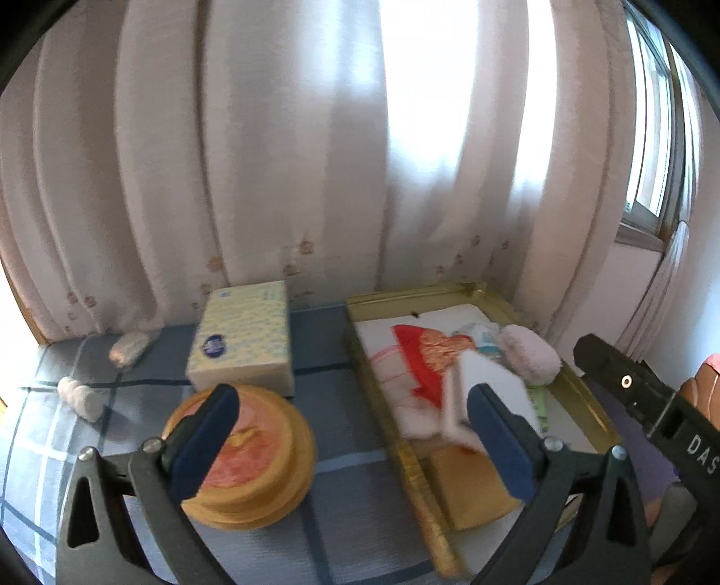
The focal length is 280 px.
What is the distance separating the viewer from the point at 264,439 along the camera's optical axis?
14.2cm

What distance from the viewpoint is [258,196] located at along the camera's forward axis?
23.4 centimetres

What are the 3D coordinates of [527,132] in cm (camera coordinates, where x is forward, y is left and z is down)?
(24.5, -22.5, -22.3)

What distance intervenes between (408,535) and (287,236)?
0.922 feet

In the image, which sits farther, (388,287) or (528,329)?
(388,287)

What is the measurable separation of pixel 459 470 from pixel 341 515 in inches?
3.22

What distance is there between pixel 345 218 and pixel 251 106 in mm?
148

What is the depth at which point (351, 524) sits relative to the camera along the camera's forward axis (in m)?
0.137

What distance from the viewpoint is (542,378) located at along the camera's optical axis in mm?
198

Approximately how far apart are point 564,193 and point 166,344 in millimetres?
476

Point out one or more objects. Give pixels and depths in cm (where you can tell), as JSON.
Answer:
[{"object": "checked bench", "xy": [342, 495], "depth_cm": 15.4}, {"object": "red pouch", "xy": [428, 356]}, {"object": "gold tray", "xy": [585, 405]}, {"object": "tissue box", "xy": [243, 338], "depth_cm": 20.9}, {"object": "white sponge", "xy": [497, 375]}]

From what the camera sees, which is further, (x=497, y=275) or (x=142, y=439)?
(x=497, y=275)

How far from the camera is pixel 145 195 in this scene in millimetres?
185

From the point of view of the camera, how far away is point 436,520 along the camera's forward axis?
0.372 feet

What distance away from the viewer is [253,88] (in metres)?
0.165

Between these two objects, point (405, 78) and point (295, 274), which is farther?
point (295, 274)

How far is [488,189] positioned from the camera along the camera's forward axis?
290 mm

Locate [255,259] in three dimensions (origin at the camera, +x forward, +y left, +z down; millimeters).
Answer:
(274, 102, -49)
